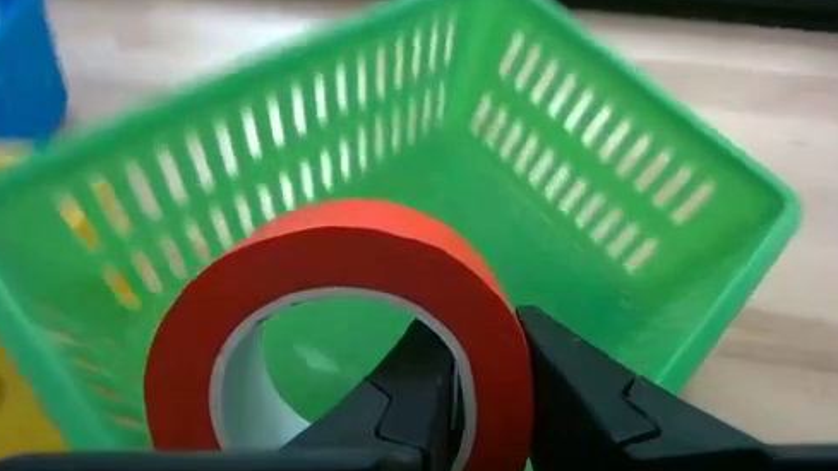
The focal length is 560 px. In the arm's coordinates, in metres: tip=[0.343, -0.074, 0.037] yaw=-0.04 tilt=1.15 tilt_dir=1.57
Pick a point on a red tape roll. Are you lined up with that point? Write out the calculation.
Red tape roll: pixel (365, 245)
Going straight down, the gripper lands at: (499, 451)
Gap right in the image ≈ -0.018 m
Gap up in the image ≈ -0.008 m (measured in the arm's xy plane; from this camera angle, the point appears above the landing spot)
Image right, in the arm's axes = (cos(yaw), sin(yaw)) = (cos(-0.04), sin(-0.04)) = (0.999, -0.040)
Image up, in the arm's axes = (-sin(yaw), cos(yaw)) = (0.040, 0.999)
Move = gap right × image right + gap up × image up = -0.018 × (0.999, -0.040) + (-0.008) × (0.040, 0.999) = (-0.018, -0.007) m
Goal = tip + move = (0.343, -0.074) + (-0.018, -0.007) = (0.325, -0.081) m
Length of the move = √((-0.018)² + (-0.007)²) = 0.019 m
Lined up (within 0.02 m)? 0.019 < 0.02, so yes
